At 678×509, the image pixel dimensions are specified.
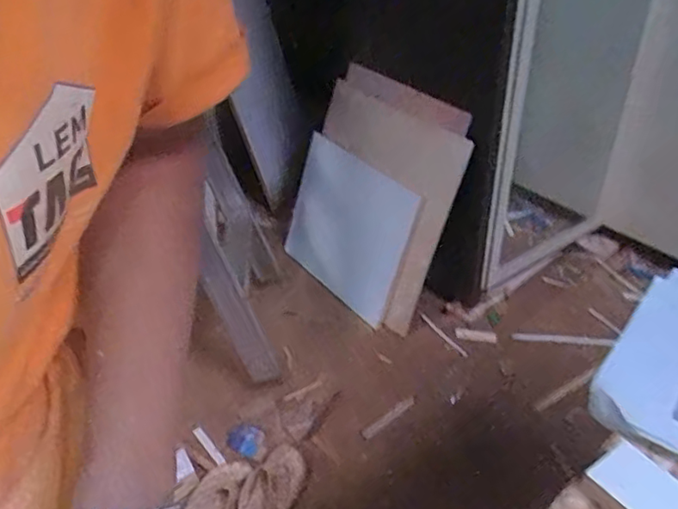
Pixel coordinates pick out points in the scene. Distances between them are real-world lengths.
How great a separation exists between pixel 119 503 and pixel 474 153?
1.293 m

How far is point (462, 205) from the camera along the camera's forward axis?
1555mm

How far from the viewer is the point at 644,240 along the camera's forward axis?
69.19 inches

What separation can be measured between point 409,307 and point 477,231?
0.986 feet

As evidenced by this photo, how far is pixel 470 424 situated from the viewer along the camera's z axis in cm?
151.5

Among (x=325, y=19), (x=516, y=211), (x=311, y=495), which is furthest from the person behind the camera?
(x=516, y=211)

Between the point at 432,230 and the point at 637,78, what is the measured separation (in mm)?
642

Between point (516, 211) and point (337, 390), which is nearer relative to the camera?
point (337, 390)

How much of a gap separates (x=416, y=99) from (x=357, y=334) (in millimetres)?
708

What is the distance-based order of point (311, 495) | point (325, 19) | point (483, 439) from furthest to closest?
point (325, 19)
point (483, 439)
point (311, 495)

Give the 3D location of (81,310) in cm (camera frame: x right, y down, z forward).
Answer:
(-15.3, 3.3, 34.0)

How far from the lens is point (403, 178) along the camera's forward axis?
165.6 centimetres

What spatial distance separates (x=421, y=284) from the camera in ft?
5.391

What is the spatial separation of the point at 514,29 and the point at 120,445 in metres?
1.239

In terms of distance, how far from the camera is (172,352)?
361mm

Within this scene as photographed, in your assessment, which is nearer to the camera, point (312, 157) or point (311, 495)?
point (311, 495)

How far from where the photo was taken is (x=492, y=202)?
146.3 cm

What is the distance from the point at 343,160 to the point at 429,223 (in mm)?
376

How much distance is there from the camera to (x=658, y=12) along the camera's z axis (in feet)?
4.523

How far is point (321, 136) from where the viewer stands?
1834 millimetres

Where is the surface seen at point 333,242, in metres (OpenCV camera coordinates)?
(-0.018, -0.037, 1.832)

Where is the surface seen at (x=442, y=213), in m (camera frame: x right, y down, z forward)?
(0.283, -0.112, 1.569)

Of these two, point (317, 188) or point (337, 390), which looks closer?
point (337, 390)
